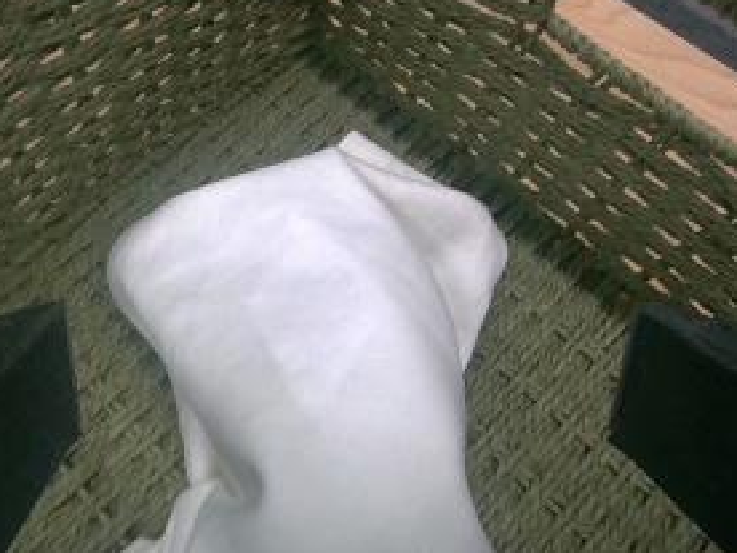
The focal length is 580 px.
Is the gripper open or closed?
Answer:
The gripper is open.
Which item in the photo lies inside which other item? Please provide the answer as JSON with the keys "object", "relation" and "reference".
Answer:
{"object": "white cloth", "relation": "in", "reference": "green woven basket"}
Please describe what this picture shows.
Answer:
The picture shows a white cloth lying inside a dark green woven basket, with two dark gripper fingers visible at the left and right edges and a light wooden surface at the upper right.
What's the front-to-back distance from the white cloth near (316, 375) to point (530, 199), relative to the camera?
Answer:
11.2 cm.
